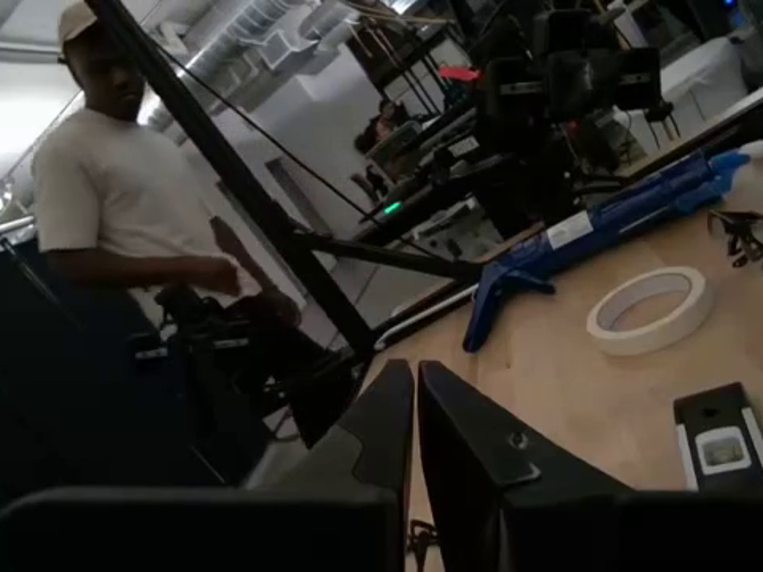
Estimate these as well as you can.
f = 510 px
Question: Once the photo is flipped left to right, which side of the frame holds the white tape roll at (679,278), left or right?
(a) right
(b) left
Answer: (b) left

Question: Swinging the camera to the left, is the white tape roll lost from view earlier or later than the middle of the current shot?
(a) earlier
(b) later
Answer: (a) earlier

